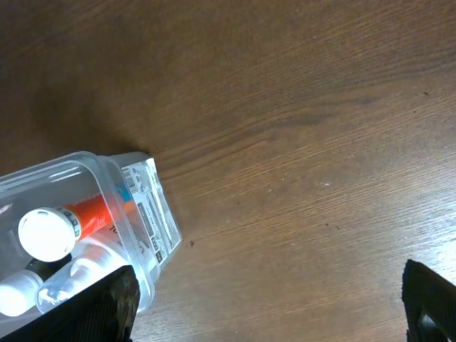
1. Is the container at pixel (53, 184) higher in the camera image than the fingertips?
yes
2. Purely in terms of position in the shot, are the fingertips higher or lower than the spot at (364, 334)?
higher
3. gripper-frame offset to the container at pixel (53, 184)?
23.0 cm left; 8.6 cm down; 23.0 cm forward
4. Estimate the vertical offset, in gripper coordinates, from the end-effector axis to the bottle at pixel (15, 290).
10.9 cm down
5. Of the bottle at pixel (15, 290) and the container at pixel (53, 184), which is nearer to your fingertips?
bottle
